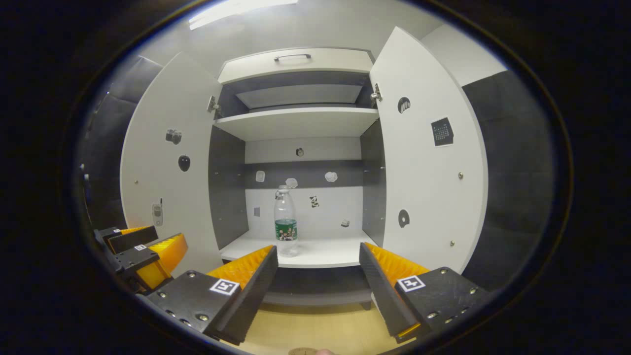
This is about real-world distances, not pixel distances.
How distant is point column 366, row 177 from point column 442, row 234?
44.0 cm
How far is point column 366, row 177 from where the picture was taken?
57.9 cm
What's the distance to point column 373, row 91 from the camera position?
36.5 cm
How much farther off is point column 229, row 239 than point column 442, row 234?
29.3 cm
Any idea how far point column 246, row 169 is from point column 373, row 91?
57.9 cm
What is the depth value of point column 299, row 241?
50.5 cm
